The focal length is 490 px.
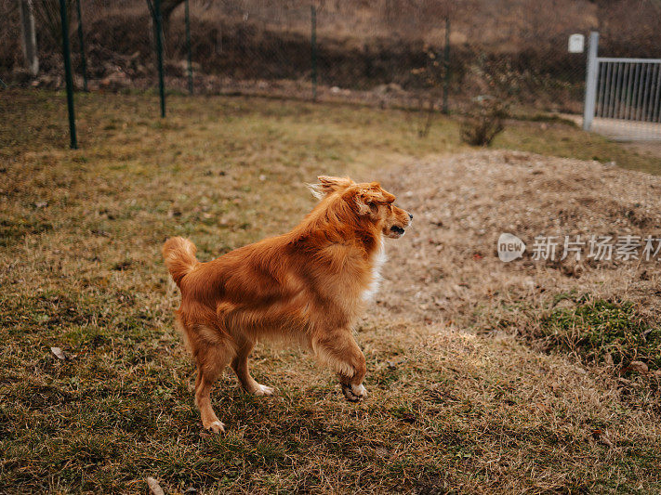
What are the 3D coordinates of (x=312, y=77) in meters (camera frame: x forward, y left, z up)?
(16.49, 0.59, 5.72)

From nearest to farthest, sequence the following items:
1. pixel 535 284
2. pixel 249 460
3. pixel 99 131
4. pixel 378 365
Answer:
pixel 249 460 < pixel 378 365 < pixel 535 284 < pixel 99 131

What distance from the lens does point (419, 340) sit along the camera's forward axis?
13.6 ft

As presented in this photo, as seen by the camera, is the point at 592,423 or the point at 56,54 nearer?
the point at 592,423

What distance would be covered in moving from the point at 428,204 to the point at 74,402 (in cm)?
542

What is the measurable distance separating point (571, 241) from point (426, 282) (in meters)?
1.61

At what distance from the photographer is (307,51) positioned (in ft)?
59.2

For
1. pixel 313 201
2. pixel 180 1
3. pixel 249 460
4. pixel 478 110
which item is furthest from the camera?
pixel 180 1

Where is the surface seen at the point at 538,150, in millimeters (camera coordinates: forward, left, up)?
(10628, -4524, 2100)

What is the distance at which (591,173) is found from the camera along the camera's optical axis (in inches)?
271

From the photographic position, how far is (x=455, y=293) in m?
4.97

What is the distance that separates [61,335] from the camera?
12.3 ft

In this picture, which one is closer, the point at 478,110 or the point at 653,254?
the point at 653,254

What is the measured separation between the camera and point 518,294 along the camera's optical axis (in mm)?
4682

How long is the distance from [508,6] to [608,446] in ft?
73.5

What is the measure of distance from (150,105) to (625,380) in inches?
464

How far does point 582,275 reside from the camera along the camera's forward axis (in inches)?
188

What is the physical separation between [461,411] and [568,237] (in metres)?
2.94

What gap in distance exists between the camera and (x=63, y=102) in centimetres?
1051

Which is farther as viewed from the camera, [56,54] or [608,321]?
[56,54]

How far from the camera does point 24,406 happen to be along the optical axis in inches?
120

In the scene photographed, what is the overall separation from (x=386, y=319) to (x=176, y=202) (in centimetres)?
371

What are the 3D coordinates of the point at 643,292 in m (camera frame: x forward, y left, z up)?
(4.12, -2.64, -0.38)
